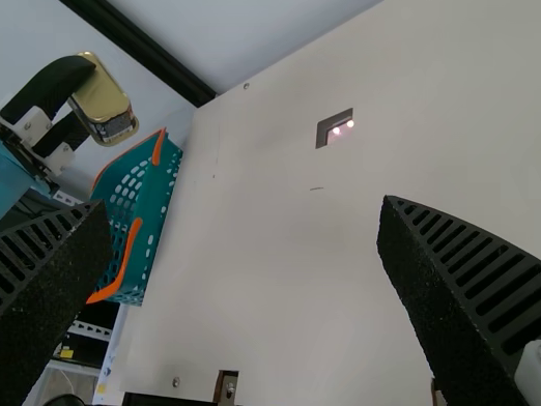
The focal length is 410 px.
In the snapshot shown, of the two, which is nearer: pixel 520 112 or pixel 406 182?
pixel 520 112

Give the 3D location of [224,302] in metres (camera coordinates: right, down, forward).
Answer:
(-0.067, 0.146, 0.590)

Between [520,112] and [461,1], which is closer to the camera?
[520,112]

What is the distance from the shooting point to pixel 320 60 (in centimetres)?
69.6

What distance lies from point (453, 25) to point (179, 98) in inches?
26.19

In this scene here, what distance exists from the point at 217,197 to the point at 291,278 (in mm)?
259

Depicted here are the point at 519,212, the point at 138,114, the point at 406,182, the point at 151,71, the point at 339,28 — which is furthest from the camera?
the point at 138,114

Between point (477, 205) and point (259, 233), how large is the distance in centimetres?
30.2

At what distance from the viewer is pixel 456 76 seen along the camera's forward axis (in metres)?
0.490

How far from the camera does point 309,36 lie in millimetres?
788

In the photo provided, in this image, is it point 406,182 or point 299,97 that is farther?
point 299,97

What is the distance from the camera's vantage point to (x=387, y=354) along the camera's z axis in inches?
15.63

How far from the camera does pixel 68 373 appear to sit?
1.970 m

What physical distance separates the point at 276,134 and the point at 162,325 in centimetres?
37.2

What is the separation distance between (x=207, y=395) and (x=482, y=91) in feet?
1.646

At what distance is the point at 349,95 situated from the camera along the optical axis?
60.6 cm

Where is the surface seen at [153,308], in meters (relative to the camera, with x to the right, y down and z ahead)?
(-0.206, 0.186, 0.710)

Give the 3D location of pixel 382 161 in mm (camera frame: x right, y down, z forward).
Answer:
(140, -52, 509)

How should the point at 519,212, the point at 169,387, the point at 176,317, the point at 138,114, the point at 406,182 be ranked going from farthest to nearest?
the point at 138,114 → the point at 176,317 → the point at 169,387 → the point at 406,182 → the point at 519,212

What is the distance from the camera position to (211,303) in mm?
607

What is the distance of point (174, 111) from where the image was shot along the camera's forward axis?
1.050 meters

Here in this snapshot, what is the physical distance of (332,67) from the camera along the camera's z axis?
0.667 meters

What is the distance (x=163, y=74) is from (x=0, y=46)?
39.9 cm
